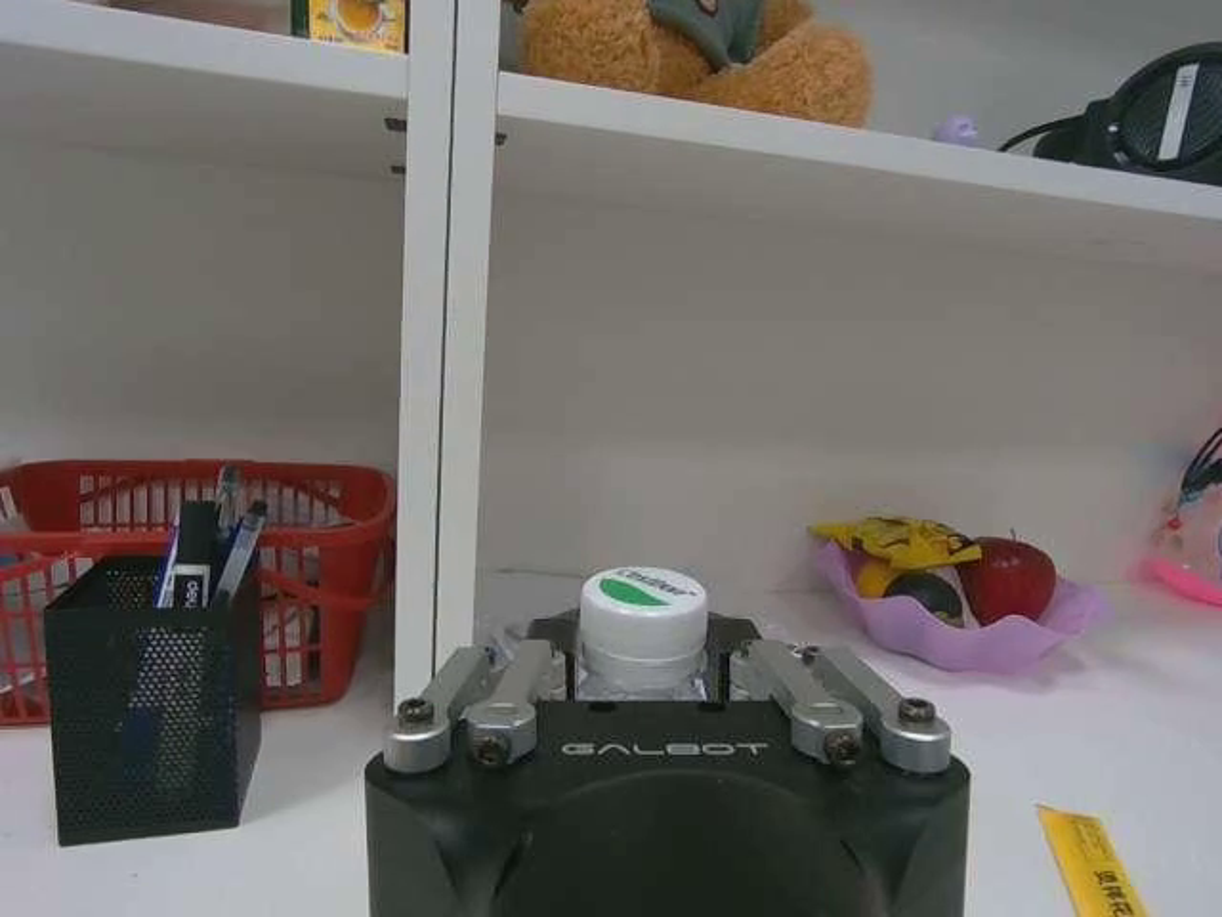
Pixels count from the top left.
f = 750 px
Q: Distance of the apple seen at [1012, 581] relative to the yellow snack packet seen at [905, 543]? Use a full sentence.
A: Measured in 3D, the distance from the yellow snack packet seen at [905, 543] to the apple seen at [1012, 581] is 3.4 in.
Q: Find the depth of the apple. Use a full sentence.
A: The distance between the lens and the apple is 23.4 in.
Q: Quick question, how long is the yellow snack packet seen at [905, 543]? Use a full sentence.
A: The true length of the yellow snack packet seen at [905, 543], not its pixel size, is 4.7 in.
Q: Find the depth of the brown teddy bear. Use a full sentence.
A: The brown teddy bear is at a depth of 16.1 in.
